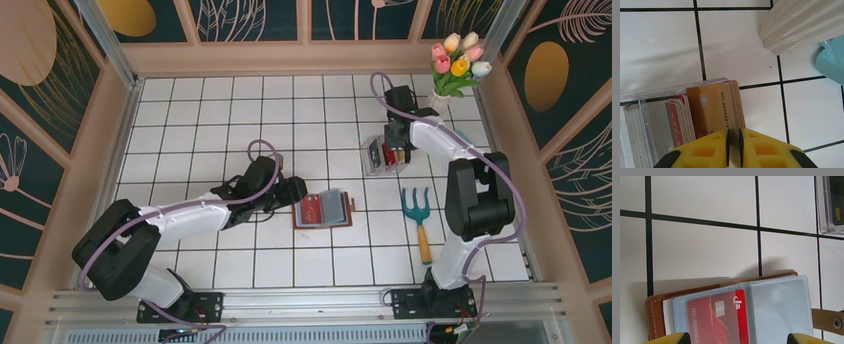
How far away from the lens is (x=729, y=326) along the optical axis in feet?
0.522

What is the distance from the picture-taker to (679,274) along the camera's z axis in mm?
154

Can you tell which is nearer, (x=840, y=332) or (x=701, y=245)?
(x=701, y=245)

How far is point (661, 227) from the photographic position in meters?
0.148

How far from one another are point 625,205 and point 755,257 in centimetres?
11.3

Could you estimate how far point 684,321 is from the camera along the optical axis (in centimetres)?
14.0

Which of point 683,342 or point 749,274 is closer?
point 683,342

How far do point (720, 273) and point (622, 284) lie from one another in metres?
0.072

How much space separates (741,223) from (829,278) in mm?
153

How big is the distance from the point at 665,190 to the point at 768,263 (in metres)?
0.112

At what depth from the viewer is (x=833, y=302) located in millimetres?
277

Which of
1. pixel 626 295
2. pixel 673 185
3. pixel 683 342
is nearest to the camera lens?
pixel 683 342

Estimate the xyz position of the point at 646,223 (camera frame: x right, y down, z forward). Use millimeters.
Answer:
(-55, -24, 143)

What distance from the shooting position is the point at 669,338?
3.29 inches

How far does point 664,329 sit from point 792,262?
149 millimetres

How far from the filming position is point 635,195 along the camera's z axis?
14.0cm

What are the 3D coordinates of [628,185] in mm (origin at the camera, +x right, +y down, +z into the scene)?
(-65, -47, 137)

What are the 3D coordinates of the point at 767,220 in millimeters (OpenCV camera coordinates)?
(34, -39, 212)

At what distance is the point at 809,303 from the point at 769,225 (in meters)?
0.083

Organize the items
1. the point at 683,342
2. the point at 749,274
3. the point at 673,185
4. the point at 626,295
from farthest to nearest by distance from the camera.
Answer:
1. the point at 749,274
2. the point at 673,185
3. the point at 626,295
4. the point at 683,342

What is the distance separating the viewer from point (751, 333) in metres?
0.174

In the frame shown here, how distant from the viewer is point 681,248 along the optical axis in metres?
0.156

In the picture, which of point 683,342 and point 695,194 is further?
point 695,194
